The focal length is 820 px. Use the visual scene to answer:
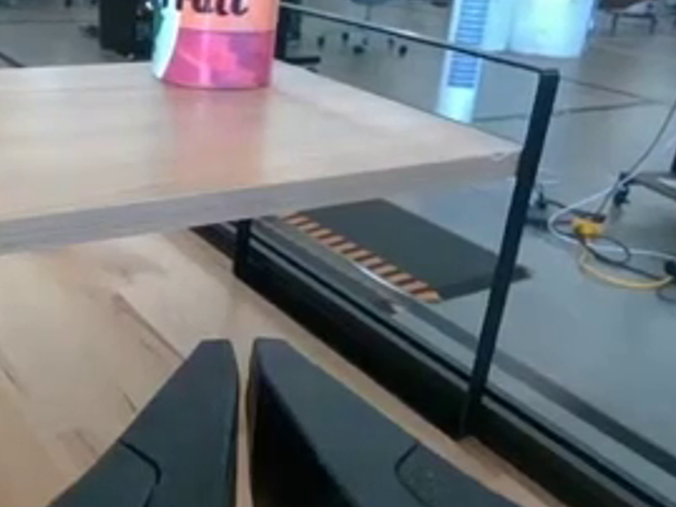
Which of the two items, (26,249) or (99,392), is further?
(99,392)

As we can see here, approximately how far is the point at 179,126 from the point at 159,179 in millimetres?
66

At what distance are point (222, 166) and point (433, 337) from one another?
0.712 feet

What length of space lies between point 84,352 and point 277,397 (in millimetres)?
393

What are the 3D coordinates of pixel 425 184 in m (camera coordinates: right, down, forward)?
(0.034, -0.029, 0.350)

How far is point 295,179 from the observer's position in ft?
1.004

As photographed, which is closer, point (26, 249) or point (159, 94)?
point (26, 249)

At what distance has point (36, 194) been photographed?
257 millimetres

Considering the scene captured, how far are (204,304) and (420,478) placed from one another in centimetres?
45.4

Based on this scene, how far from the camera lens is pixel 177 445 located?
0.070 metres

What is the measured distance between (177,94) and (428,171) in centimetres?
13.3

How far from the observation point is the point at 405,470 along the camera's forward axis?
70 millimetres

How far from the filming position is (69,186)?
0.265 metres

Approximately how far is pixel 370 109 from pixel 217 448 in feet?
1.144

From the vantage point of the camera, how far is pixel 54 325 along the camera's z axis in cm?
46.9

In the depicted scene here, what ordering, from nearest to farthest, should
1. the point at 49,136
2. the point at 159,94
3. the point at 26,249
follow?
the point at 26,249 < the point at 49,136 < the point at 159,94

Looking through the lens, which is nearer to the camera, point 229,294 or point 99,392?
point 99,392

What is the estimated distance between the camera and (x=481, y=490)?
2.70 inches

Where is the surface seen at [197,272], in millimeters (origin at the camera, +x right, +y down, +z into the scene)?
(-98, 13, 556)

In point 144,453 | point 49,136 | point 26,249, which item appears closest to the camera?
point 144,453

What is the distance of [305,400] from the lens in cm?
8.3

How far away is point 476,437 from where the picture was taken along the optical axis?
437 mm

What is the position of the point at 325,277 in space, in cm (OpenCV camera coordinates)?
(-1.0, 1.5, 53.0)
